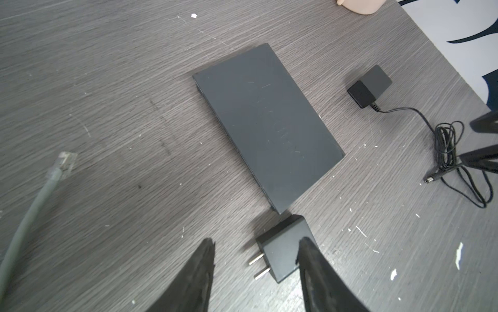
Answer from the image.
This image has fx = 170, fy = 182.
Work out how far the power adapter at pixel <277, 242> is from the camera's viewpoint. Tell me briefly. 15.8 cm from the camera.
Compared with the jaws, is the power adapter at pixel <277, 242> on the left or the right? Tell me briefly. Right for the power adapter at pixel <277, 242>.
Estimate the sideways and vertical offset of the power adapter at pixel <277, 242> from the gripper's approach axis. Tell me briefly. Move the gripper 2.2 cm right and 5.3 cm down.
